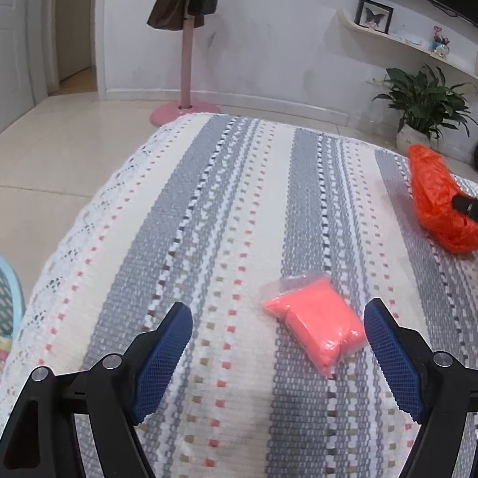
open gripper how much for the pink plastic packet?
Maybe 1.6 inches.

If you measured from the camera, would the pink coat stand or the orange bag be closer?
The orange bag is in front.

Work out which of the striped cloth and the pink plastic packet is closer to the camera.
It looks like the pink plastic packet is nearer.

